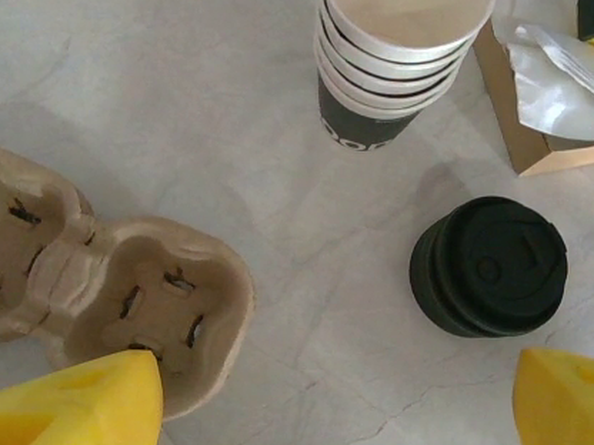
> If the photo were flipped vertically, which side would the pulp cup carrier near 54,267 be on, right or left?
left
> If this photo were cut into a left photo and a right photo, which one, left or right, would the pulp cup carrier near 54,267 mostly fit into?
left
